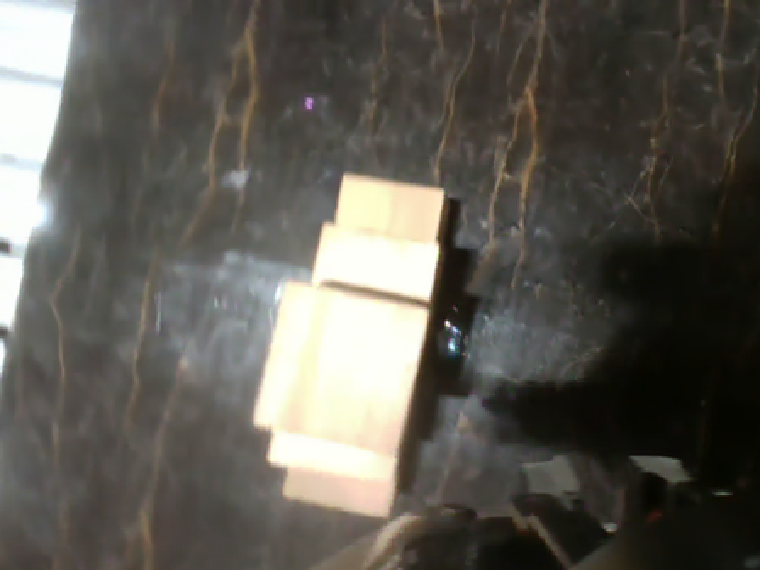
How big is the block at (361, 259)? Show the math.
Physical span ≈ 4.7 cm
Edges: (318, 252), (436, 273)
Span in the image = √((436 − 318)² + (273 − 252)²) = 120 px
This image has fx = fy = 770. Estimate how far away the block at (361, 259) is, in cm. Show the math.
Depth = focal length × physical span / span in the image = 770 × 4.7 / 120 = 30.2 cm
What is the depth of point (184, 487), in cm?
39.8
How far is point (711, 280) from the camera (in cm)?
39.8
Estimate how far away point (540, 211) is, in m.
0.398
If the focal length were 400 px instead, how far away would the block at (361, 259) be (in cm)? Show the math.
Depth = focal length × physical span / span in the image = 400 × 4.7 / 120 = 15.7 cm
